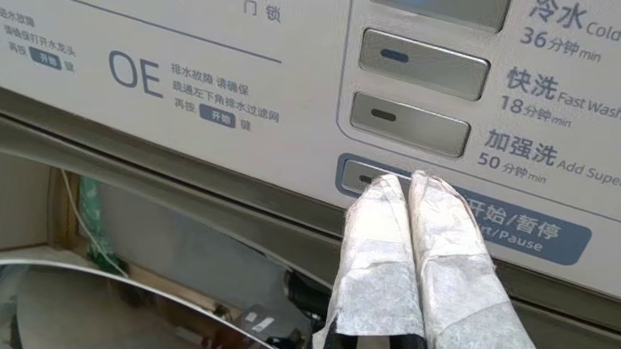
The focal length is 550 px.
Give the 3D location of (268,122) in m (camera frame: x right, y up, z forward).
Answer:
(-0.011, 0.013, 0.146)

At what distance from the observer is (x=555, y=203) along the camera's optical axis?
128mm

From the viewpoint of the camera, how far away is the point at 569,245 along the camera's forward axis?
0.133 meters

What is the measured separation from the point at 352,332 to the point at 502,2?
0.070 m

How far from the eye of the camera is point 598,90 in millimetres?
108

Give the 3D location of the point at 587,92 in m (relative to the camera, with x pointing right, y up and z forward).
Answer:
(0.057, 0.017, 0.109)

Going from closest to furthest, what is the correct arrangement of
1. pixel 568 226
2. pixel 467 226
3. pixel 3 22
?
pixel 467 226, pixel 568 226, pixel 3 22

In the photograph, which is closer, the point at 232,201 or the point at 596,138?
the point at 596,138

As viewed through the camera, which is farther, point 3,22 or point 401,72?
point 3,22

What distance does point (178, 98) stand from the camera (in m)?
0.154

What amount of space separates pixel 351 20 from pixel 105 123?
8.9 cm

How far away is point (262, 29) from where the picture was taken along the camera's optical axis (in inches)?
5.32

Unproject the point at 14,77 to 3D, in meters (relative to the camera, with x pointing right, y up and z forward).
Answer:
(-0.089, 0.029, 0.177)

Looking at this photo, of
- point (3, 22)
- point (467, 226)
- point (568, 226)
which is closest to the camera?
point (467, 226)

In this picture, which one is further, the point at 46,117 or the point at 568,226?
the point at 46,117

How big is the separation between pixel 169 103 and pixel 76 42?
0.102 feet

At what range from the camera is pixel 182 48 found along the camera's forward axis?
14.4cm

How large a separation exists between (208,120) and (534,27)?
0.087m

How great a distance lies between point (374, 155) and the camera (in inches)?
5.46

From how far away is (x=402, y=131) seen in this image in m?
0.132

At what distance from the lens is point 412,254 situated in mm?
103

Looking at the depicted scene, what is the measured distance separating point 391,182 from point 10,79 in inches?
4.95
